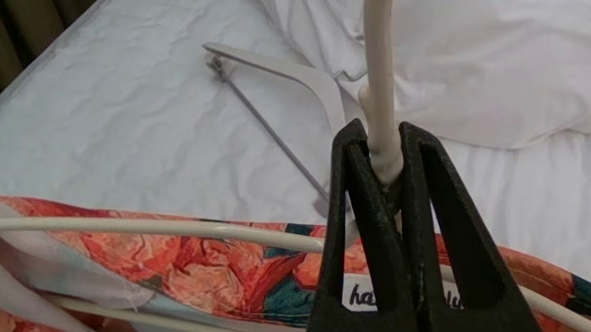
Operator: For this image, determine the depth of point x=432, y=49.
Robot: about 84.5 centimeters
Operator: From this vantage point, how far off is point x=75, y=189?
Robot: about 86.9 centimeters
Operator: please estimate depth for point x=5, y=73
Robot: about 164.5 centimeters
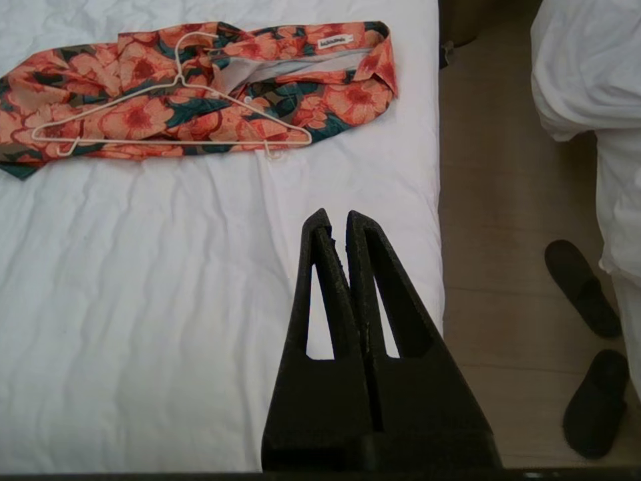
Operator: For this image, determine the depth of point x=188, y=457.
Robot: about 45.3 centimeters
Operator: From this vantage point, how far off is point x=278, y=32?
Robot: about 68.4 centimeters
Operator: please estimate depth for point x=267, y=94
Robot: about 63.7 centimeters
